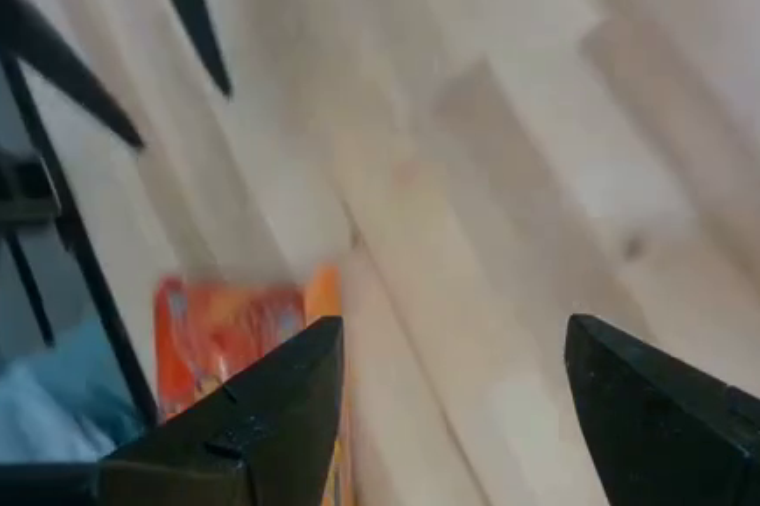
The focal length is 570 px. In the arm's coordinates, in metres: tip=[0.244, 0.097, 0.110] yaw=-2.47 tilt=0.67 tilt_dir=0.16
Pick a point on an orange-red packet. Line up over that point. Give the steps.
Orange-red packet: at (226, 321)
Spot straight below the gripper: (623, 289)
Gap right in the image ≈ -0.165 m
Gap up in the image ≈ -0.022 m
Image right, in the arm's axes = (cos(yaw), sin(yaw)) = (cos(-2.47), sin(-2.47)) = (-0.783, -0.622)
Image up, in the arm's axes = (-sin(yaw), cos(yaw)) = (0.622, -0.783)
Move = gap right * image right + gap up * image up = -0.165 * (-0.783, -0.622) + (-0.022) * (0.622, -0.783) = (0.116, 0.120) m
New position = tip + move = (0.244, 0.097) + (0.116, 0.120) = (0.360, 0.217) m
Distance to move = sqrt(0.116^2 + 0.120^2) = 0.167 m
Lined up before the move (within 0.02 m)? 0.167 >= 0.02, so no
